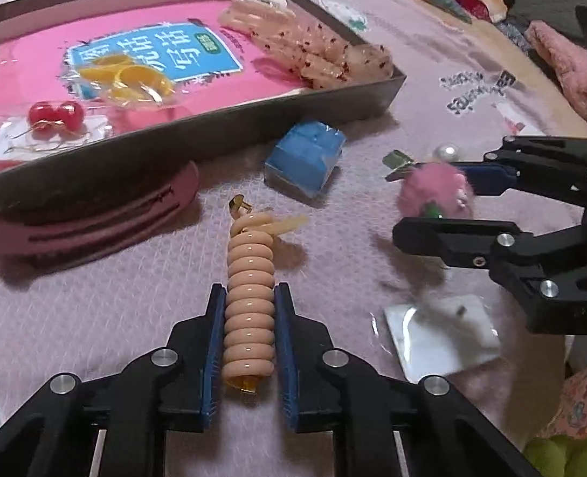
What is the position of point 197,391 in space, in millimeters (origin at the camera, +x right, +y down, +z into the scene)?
(-22, 37, 71)

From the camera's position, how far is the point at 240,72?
0.22 m

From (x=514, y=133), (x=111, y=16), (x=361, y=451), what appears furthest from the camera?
(x=514, y=133)

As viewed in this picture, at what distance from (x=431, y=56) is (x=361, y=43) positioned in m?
0.18

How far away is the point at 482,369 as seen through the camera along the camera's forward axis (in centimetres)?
14.7

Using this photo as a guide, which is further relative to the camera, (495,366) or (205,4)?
(205,4)

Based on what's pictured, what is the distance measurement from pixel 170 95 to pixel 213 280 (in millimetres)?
113

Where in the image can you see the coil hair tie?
(249, 298)

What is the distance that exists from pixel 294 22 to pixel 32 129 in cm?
21.4

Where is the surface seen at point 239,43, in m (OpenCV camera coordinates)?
(-0.040, -0.161, 0.238)

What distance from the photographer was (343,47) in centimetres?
22.7

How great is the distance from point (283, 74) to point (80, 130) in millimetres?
158

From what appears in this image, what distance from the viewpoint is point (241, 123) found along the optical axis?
157 millimetres

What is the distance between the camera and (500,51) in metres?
0.63

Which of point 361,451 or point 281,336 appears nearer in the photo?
point 361,451

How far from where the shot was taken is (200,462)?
95 millimetres

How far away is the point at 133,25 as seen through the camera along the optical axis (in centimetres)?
21.9

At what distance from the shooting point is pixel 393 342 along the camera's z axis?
0.473 feet
